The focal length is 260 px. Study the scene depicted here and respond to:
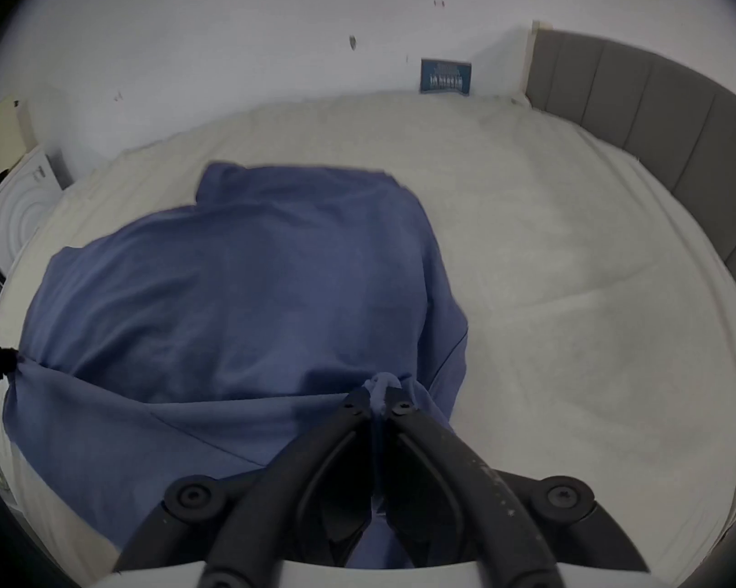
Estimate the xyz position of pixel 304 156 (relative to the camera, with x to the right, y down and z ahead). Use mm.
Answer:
(-85, -177, 299)

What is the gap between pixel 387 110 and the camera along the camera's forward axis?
44.5cm

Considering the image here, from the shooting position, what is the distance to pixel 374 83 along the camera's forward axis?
66.0cm

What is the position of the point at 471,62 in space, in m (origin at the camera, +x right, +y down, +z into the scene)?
(0.335, -0.770, 0.580)

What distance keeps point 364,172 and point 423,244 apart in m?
0.122

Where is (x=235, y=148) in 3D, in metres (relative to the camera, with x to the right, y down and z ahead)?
(-0.234, -0.246, 0.362)

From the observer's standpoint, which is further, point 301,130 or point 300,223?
point 301,130

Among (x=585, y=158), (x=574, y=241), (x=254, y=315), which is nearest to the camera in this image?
(x=254, y=315)

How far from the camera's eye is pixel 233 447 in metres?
0.113

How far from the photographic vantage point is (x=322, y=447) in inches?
2.65

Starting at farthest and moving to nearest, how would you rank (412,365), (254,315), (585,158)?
(585,158) > (254,315) > (412,365)

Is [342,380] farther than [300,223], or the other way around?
[300,223]

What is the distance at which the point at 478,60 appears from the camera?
0.570m

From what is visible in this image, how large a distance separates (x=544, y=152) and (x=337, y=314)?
0.388 m

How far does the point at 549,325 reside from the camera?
0.142 m

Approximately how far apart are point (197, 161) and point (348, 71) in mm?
602

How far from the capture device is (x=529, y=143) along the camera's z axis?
1.021ft

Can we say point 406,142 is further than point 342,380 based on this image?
Yes

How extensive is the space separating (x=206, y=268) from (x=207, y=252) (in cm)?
1.9

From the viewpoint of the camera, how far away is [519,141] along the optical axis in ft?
1.042

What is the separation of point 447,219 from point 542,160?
225 mm

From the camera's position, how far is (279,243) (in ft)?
0.608

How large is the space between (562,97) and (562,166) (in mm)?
435
